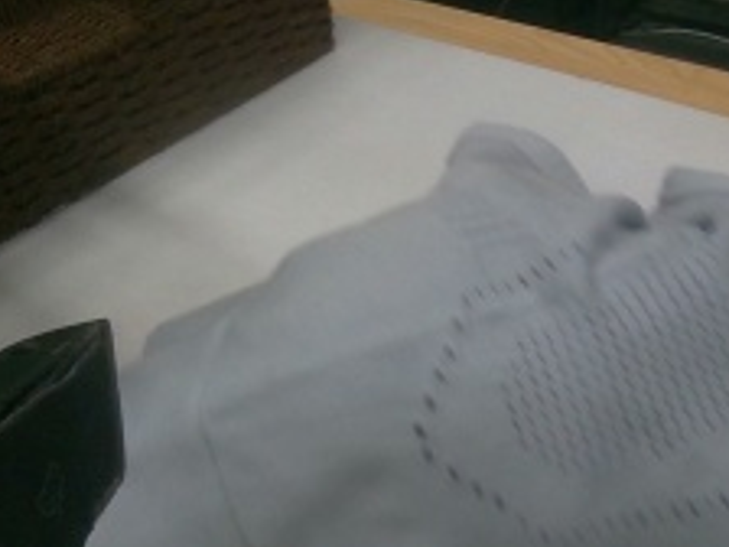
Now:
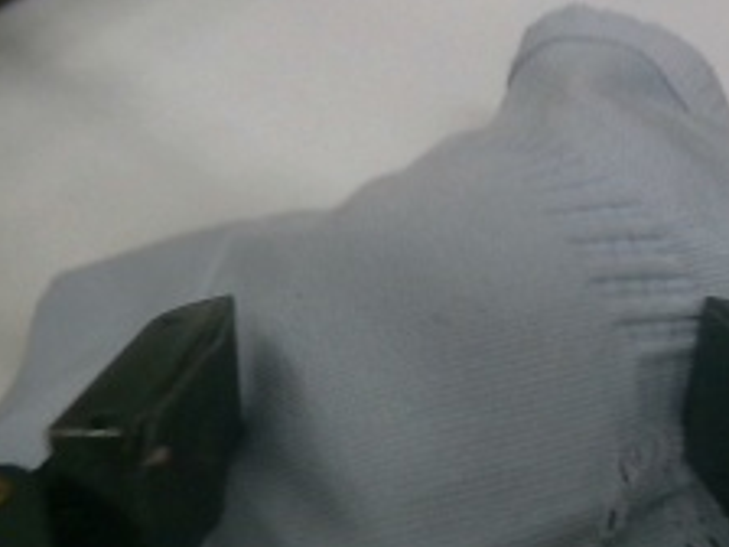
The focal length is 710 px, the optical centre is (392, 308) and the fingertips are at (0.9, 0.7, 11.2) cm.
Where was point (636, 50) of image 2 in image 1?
[511, 143]
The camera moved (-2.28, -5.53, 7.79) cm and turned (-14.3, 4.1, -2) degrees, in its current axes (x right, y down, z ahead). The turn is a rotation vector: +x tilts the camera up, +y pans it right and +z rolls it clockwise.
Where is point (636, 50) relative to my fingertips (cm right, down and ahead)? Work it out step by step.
Match in image 1: (511, 143)
Lens distortion: small
With the camera's turn undone = (511, 143) rotated by (14.3, -4.1, 2) degrees = (477, -53)
Parallax in x = 477 - 636 = -159 px
Pixels from centre = 477 - 392 = 85 px
Depth = (focal length * move right - pixels from centre * move ahead) / parallax = (710 * (-2.28) - 85 * 7.79) / (-159) = (-1618.8 - 662.15) / (-159) = -2280.95 / (-159) = 14.3 cm
Right of the camera = (x - centre x) * depth / focal length = (636 - 392) * 14.3 / 710 = 4.9 cm
Down from the camera = (y - centre y) * depth / focal length = (50 - 308) * 14.3 / 710 = -5.2 cm
Offset = (right, down, depth) - fingertips = (4.9, -5.2, 14.3) - (0.9, 0.7, 11.2) = (4.0, -5.9, 3.1) cm
Is that point where the fingertips would close? no
